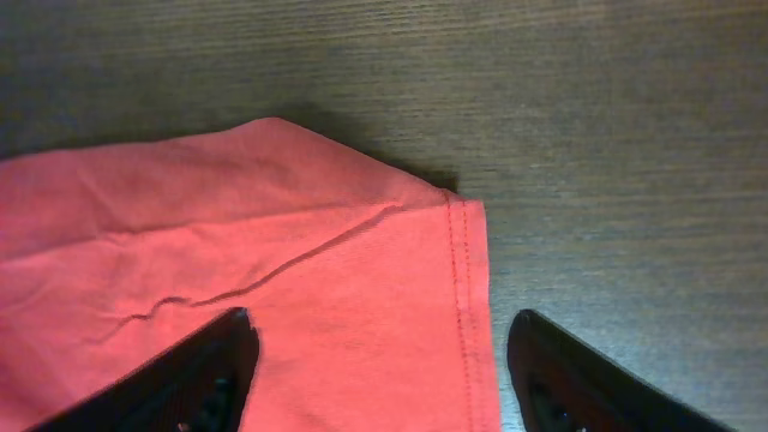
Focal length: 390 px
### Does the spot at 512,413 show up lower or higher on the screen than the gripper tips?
The spot at 512,413 is lower in the shot.

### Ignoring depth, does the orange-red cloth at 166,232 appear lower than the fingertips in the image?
No.

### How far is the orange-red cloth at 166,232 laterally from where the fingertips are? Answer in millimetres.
97 millimetres to the left, more or less.

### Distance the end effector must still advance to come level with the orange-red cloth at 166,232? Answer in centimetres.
8.2 centimetres from the fingertips.

